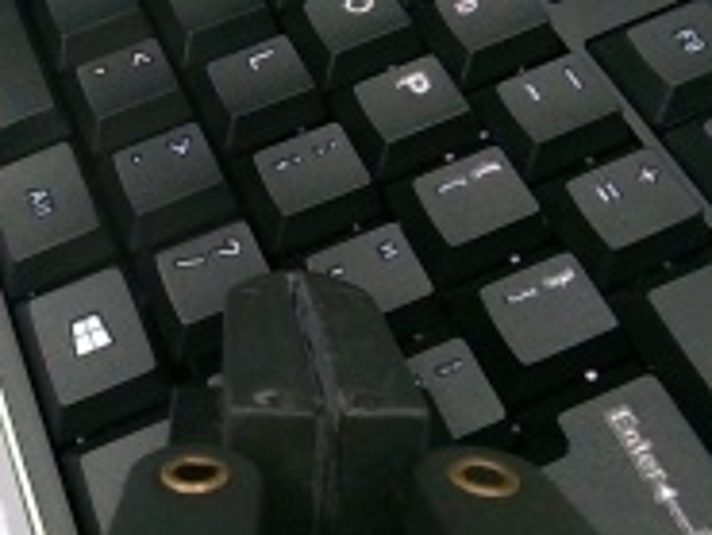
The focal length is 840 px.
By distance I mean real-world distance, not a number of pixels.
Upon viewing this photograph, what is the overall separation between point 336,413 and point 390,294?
0.049 metres

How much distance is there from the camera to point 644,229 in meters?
0.121

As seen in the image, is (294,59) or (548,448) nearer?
(548,448)

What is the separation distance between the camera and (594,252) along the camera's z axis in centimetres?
12.2

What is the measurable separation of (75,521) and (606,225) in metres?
0.081

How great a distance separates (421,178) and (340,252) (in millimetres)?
16

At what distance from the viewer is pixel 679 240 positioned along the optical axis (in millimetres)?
123

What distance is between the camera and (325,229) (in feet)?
0.403

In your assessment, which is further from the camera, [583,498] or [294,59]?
[294,59]

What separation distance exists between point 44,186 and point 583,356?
0.263 feet

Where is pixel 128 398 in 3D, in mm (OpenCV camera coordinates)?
(-31, 18, 110)

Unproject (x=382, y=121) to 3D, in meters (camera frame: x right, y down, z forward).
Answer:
(0.003, -0.022, 0.128)

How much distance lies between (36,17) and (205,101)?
3.8cm

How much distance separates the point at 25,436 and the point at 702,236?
0.097 meters

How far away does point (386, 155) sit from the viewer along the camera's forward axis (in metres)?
0.127

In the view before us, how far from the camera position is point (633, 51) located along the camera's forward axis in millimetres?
135

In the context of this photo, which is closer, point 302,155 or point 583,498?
point 583,498

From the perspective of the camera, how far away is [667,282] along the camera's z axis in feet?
0.389

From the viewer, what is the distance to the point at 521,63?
138 millimetres

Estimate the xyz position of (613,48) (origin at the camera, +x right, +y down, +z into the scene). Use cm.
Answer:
(3.9, -3.4, 13.8)

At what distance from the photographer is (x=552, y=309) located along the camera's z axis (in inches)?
4.55
